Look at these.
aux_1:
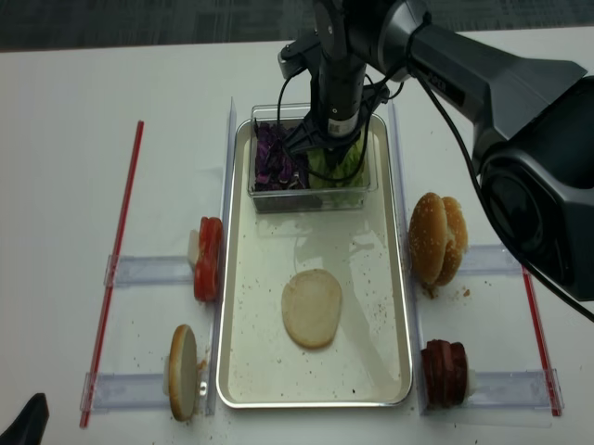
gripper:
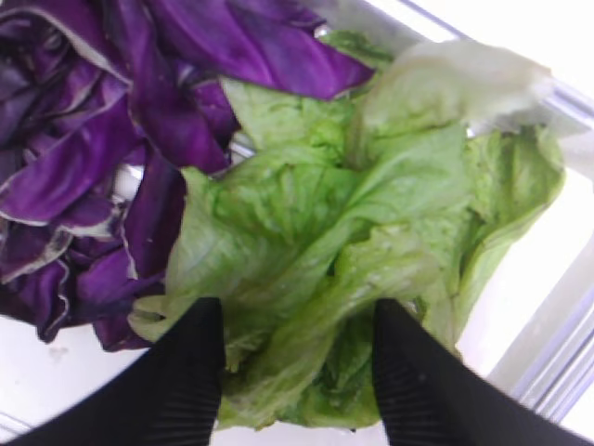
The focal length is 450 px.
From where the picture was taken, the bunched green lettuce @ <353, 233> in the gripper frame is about 11.1 centimeters away.
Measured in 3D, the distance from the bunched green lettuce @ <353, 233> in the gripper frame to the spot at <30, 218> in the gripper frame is 9.2 centimeters.
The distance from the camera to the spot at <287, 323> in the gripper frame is 11.2 centimeters.
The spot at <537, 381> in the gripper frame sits 16.0 centimeters from the camera.
